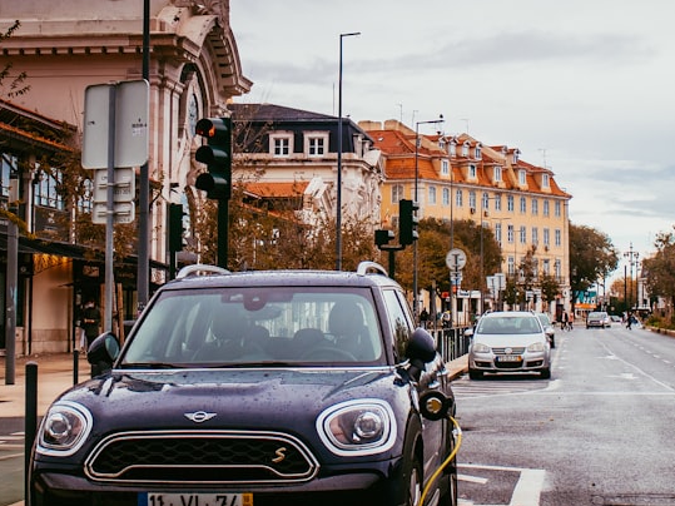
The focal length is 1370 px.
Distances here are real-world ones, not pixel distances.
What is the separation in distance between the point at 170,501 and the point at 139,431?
1.24ft

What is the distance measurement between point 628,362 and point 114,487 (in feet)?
113

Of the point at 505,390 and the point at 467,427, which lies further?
the point at 505,390

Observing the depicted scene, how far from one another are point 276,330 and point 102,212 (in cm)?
438

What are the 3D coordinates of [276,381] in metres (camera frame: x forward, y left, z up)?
(7.22, 0.32, -0.67)

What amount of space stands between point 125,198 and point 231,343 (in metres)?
4.31

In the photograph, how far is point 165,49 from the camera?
5124 cm

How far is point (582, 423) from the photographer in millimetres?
18219

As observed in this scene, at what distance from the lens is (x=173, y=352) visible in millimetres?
8043

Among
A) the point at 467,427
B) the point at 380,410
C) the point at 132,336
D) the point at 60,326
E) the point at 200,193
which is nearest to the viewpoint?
the point at 380,410

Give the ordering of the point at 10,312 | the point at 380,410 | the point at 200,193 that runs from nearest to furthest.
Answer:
the point at 380,410
the point at 10,312
the point at 200,193

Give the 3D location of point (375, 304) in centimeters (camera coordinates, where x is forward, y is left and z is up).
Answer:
(844, -23, -32)

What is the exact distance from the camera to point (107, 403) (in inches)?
271

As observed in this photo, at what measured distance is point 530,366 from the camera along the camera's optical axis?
1248 inches

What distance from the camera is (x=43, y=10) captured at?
51.6 m

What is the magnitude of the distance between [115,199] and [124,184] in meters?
0.16

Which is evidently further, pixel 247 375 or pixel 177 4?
pixel 177 4

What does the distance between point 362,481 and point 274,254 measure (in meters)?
37.4

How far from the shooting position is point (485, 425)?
1820cm

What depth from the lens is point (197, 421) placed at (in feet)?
21.6

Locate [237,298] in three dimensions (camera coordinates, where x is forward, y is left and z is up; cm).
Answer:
(843, 62, -28)

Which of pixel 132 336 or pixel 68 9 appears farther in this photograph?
pixel 68 9

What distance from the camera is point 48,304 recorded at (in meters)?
43.1
